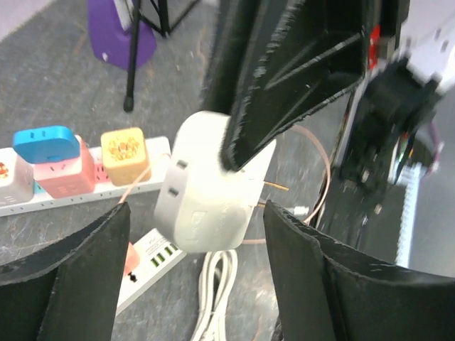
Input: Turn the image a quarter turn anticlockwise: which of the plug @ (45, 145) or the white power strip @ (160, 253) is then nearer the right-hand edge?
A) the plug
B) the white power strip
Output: B
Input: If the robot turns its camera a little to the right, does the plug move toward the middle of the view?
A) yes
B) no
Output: B
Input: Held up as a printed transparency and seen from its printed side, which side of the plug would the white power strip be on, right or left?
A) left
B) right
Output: B
